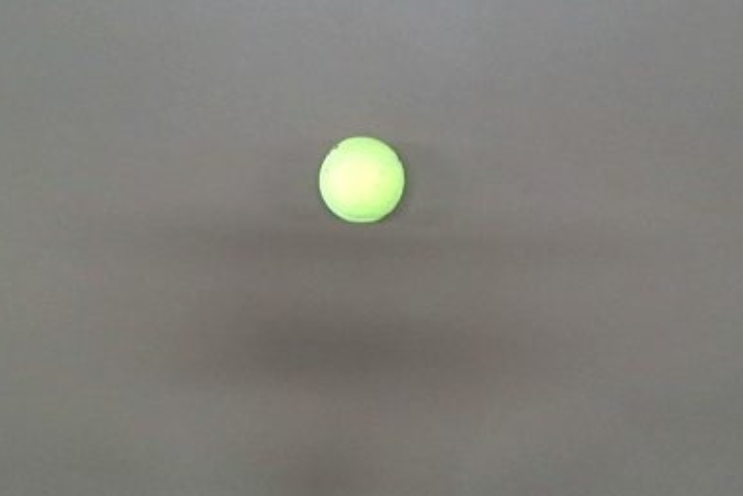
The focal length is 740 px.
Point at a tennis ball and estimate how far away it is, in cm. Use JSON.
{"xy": [360, 173], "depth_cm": 55.5}
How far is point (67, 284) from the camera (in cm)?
62.9
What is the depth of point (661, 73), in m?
0.572
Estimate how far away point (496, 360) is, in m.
0.638
